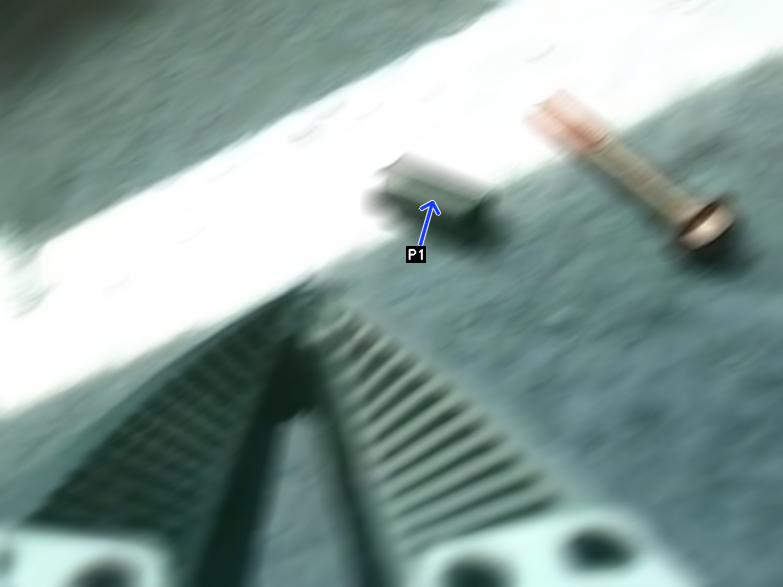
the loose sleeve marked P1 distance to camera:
24.9 cm
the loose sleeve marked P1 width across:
1.8 cm
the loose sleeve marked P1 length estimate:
3.8 cm
